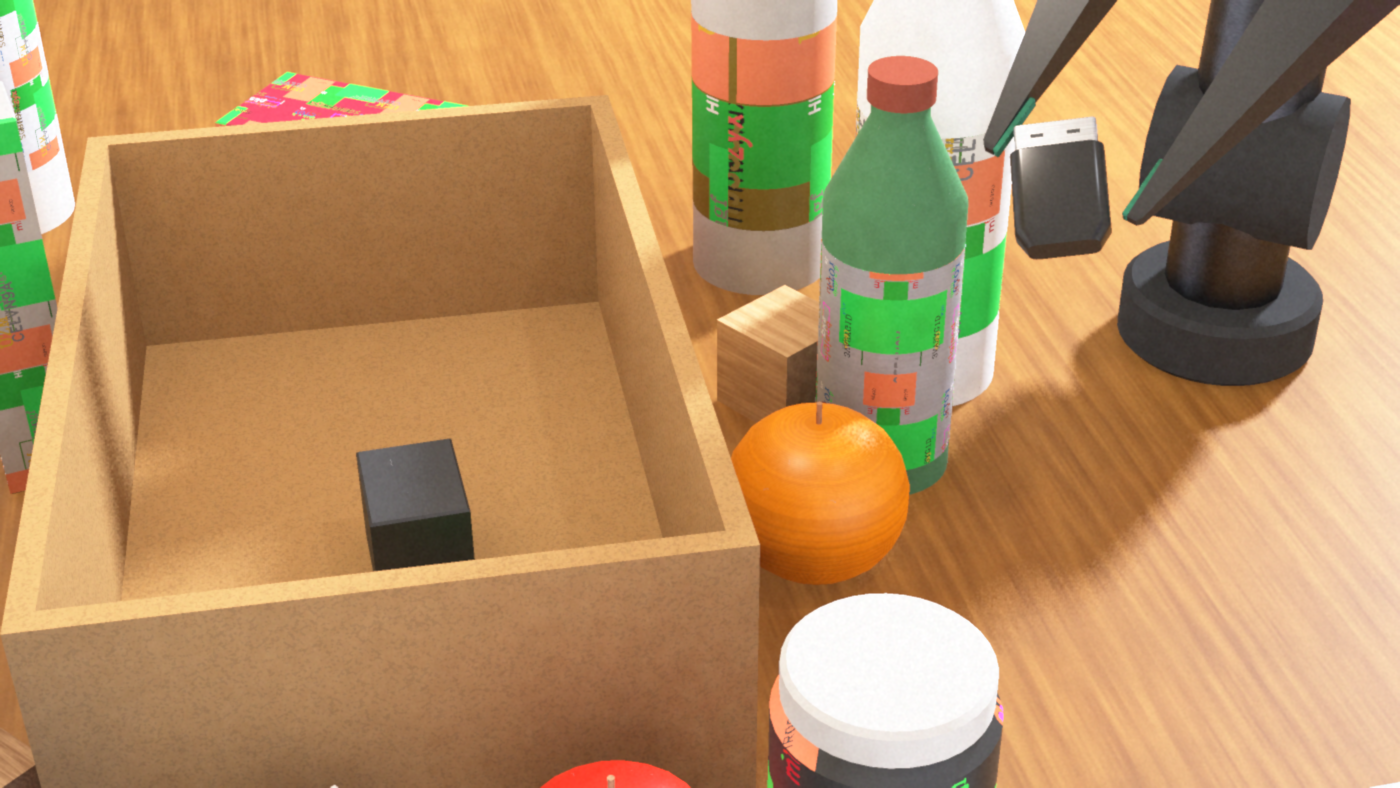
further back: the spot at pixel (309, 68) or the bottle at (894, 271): the spot at pixel (309, 68)
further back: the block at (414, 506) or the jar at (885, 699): the block
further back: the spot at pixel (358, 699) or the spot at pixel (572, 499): the spot at pixel (572, 499)
